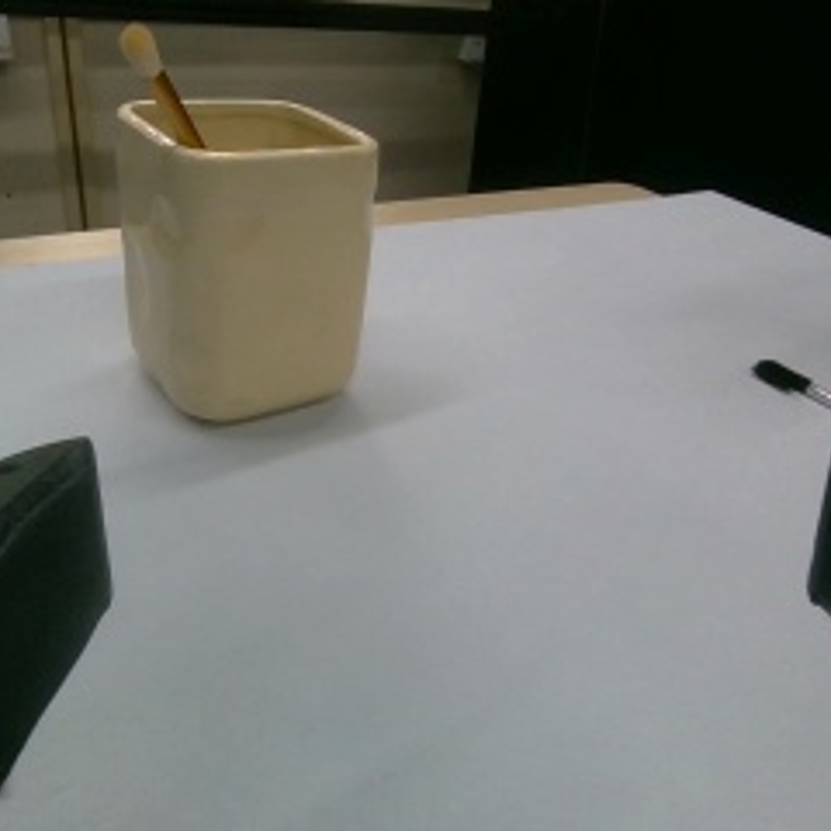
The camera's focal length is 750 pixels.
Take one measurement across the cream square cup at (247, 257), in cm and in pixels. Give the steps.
Physical size ≈ 13.6 cm
Endpoints: (247, 102), (247, 417)
Size in the image = 417 - 102 = 315 px
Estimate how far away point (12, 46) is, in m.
1.249
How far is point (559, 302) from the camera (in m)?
0.452
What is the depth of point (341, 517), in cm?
27.0
